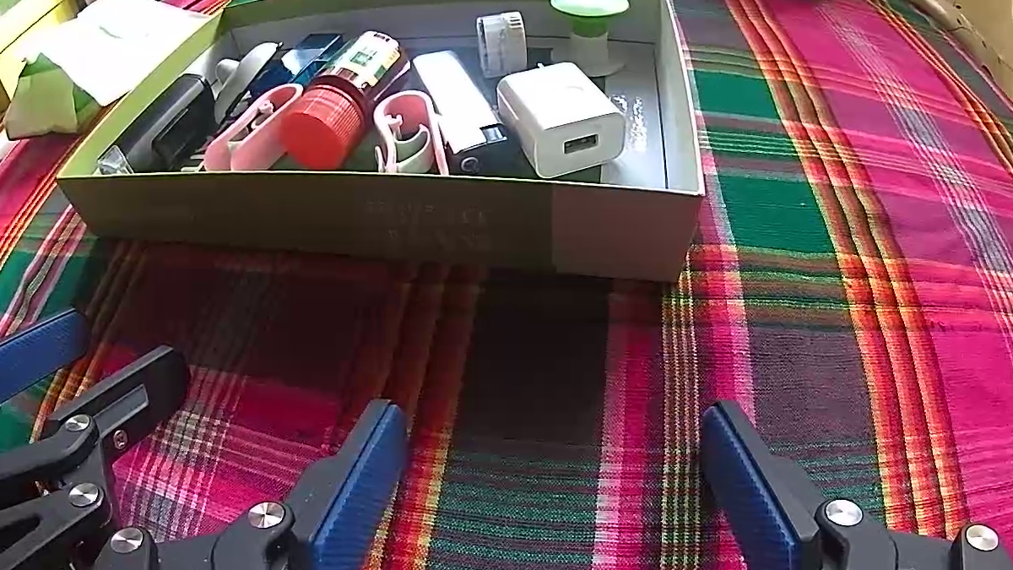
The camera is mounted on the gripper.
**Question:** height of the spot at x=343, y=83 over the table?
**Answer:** roughly 0.031 m

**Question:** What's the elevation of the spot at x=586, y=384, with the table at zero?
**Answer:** roughly 0.000 m

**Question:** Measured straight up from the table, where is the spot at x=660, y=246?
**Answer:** roughly 0.017 m

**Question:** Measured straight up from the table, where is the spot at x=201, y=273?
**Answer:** roughly 0.000 m

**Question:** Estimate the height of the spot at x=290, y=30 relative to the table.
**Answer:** roughly 0.016 m

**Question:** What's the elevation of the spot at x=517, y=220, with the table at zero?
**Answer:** roughly 0.023 m

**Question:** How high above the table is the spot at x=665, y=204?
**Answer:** roughly 0.032 m

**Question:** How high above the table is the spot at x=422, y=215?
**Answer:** roughly 0.024 m

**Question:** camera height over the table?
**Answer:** roughly 0.121 m

